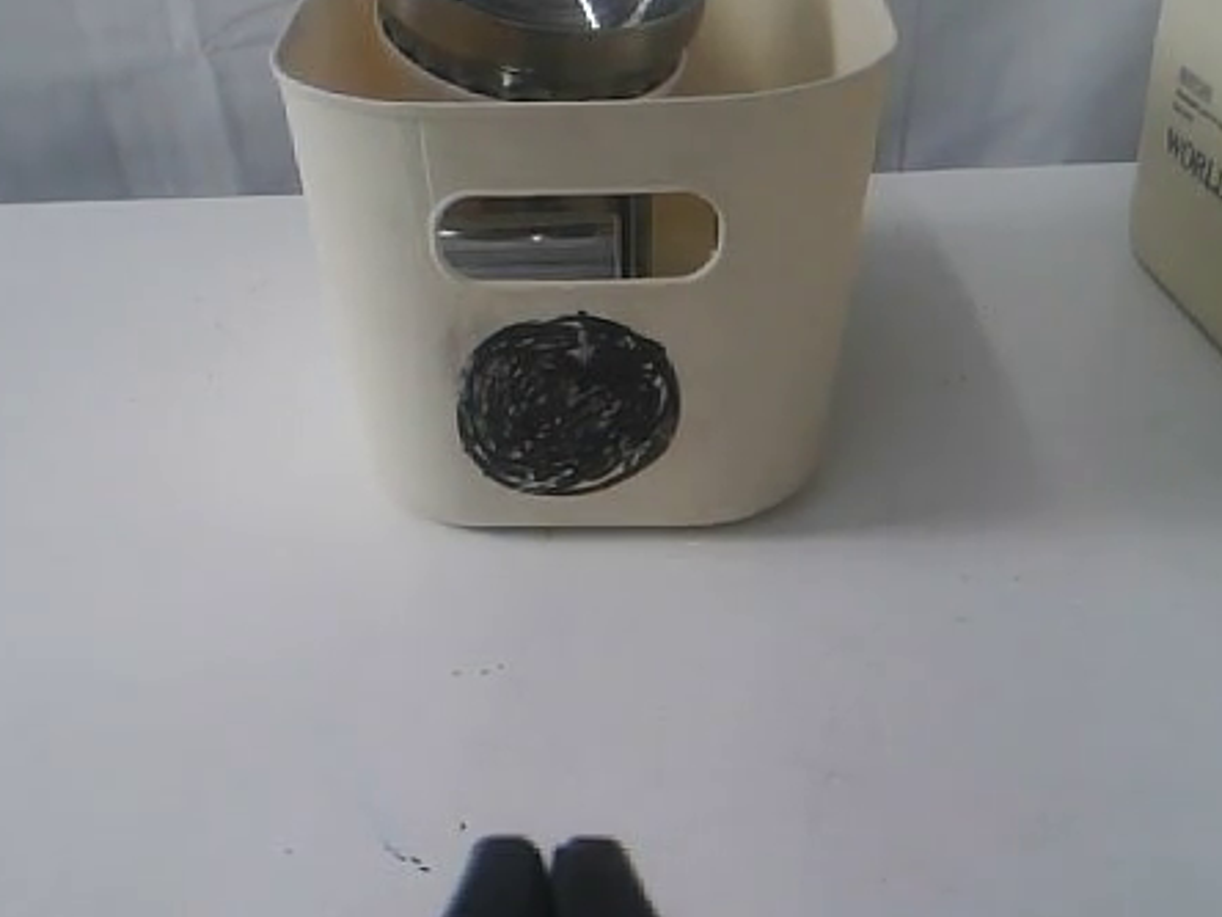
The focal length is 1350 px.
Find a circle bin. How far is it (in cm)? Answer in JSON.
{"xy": [639, 381], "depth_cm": 40.1}
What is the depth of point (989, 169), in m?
0.743
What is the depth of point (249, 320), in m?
0.585
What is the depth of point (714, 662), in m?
0.388
